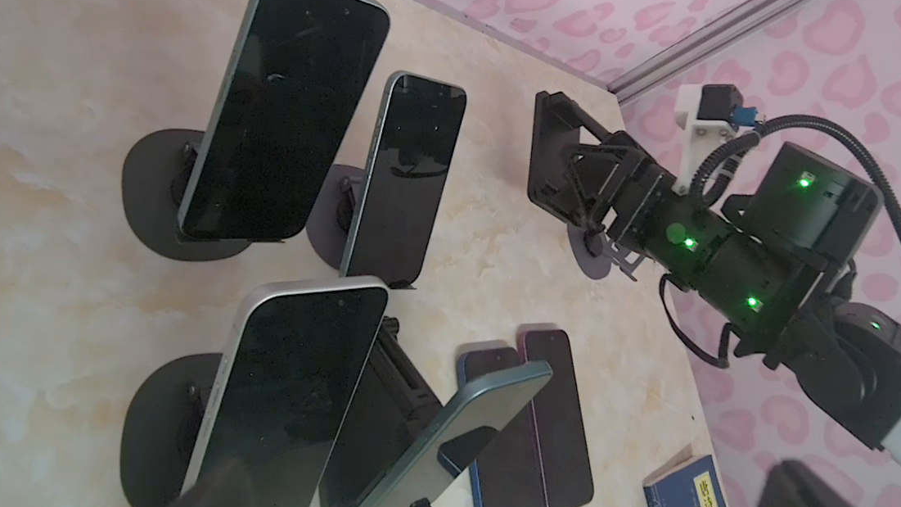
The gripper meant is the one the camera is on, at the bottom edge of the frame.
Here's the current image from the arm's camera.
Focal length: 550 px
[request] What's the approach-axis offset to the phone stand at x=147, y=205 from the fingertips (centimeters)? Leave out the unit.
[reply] 22.6
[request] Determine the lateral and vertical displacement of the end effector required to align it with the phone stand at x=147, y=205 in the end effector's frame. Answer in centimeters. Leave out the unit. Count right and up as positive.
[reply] -20.8, -7.2
